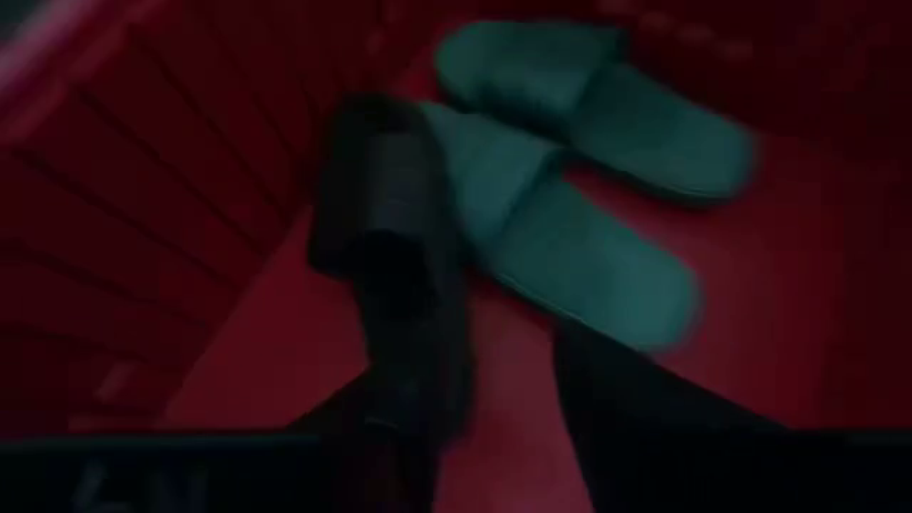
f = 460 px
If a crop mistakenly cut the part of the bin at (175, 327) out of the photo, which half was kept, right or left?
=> Right.
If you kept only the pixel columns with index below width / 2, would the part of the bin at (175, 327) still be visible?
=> Yes.
